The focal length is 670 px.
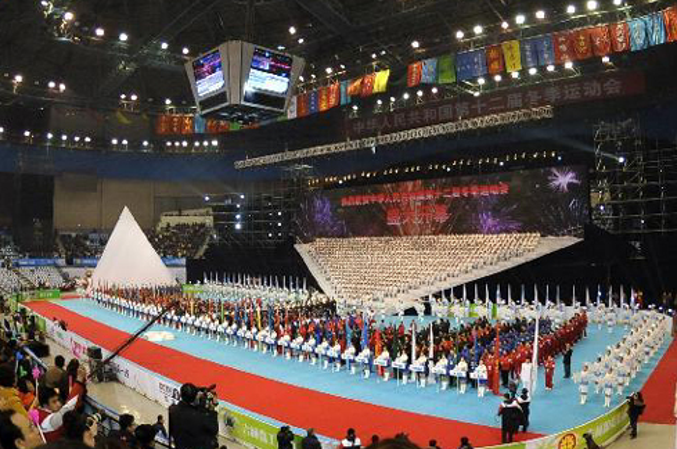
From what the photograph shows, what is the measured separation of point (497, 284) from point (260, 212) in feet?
78.8

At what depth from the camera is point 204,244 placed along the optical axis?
2266 inches

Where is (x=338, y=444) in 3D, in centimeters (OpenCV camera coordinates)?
(2, 373, 1149)

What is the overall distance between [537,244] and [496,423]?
21.3 metres

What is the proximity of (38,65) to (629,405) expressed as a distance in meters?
49.8

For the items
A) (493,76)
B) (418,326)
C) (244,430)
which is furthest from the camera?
(493,76)

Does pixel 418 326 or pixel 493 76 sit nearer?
pixel 418 326

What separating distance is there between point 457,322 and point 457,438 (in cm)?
1555

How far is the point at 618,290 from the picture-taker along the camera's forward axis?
3219cm

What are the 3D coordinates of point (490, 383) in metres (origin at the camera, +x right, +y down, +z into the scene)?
(3.82, 3.95, 16.47)

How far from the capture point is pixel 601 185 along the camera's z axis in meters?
33.8

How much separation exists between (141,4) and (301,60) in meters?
19.1

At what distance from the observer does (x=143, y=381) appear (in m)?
17.9

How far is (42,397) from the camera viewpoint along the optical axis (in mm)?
7703

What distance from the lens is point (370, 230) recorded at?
44256mm

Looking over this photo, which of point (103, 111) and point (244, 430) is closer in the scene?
point (244, 430)

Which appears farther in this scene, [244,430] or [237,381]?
[237,381]

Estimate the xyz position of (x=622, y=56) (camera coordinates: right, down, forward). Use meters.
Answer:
(16.05, -9.50, 36.18)

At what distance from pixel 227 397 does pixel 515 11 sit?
28054 mm

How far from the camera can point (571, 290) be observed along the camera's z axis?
3234 centimetres

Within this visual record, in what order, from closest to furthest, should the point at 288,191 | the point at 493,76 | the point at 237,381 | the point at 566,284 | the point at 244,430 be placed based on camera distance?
the point at 244,430 < the point at 237,381 < the point at 566,284 < the point at 493,76 < the point at 288,191

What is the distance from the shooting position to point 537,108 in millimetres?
36553

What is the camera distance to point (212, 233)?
56730mm
